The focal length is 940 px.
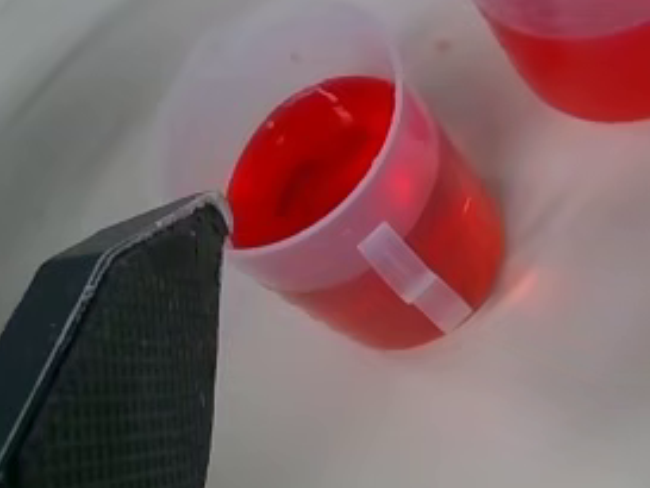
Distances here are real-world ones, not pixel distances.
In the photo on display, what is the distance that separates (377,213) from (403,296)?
3.2 cm

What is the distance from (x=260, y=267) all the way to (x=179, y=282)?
0.148 meters

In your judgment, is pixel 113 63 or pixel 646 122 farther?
pixel 113 63

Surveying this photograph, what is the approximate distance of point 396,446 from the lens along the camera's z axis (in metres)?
0.257

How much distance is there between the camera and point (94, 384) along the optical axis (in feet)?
0.242

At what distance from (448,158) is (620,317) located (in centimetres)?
6.3

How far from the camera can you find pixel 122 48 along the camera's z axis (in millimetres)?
411

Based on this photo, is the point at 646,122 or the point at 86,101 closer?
the point at 646,122

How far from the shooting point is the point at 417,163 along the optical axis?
0.237 meters

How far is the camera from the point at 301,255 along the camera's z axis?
0.762ft

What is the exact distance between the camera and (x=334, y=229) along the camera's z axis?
228 millimetres

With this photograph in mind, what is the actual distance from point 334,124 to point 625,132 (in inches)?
3.31

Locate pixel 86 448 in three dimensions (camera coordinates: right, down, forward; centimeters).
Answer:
(-1.7, 1.4, 7.2)

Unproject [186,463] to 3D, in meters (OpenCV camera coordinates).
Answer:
(-0.012, 0.019, 0.086)

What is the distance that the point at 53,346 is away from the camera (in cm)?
7.2

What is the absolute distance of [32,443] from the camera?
66 millimetres

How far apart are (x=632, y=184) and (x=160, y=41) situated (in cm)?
22.5

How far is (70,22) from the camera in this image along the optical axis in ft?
1.415

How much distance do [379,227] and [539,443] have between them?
70 millimetres

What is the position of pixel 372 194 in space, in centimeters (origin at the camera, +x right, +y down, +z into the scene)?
(1.2, -1.2, 22.7)
